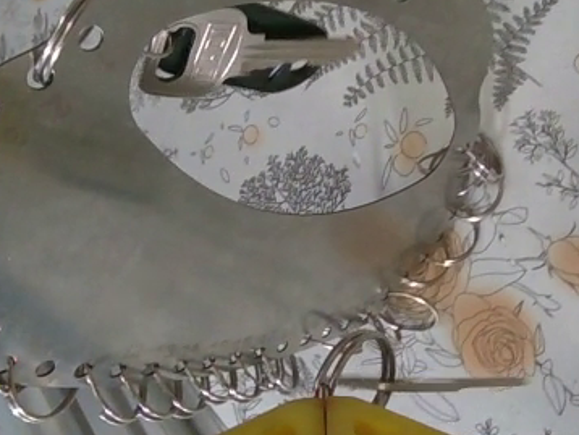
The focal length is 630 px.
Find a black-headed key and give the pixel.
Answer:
(222,50)

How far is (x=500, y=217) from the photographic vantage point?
0.215 m

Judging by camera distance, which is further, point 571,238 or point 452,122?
point 452,122

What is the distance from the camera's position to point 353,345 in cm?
21.7

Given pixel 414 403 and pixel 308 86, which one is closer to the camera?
pixel 414 403

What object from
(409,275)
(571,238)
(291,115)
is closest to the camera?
(571,238)

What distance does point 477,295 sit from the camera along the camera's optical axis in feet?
0.710

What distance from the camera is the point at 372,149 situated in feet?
0.813

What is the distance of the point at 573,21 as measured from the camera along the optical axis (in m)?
0.207

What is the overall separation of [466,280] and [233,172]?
0.393ft

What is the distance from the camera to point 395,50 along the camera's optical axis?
24.7 centimetres

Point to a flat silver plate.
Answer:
(88,222)

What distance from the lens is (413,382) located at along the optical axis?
22.5 centimetres

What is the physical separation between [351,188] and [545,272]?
0.267 ft

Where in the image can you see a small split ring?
(356, 359)

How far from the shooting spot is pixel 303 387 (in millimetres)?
254

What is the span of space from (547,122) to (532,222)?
3.4cm

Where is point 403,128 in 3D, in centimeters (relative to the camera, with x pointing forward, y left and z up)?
(24.1, -4.4, 3.4)

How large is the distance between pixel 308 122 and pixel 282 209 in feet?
0.127

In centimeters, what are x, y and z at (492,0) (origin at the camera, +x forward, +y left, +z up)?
(22.5, -7.4, 7.9)
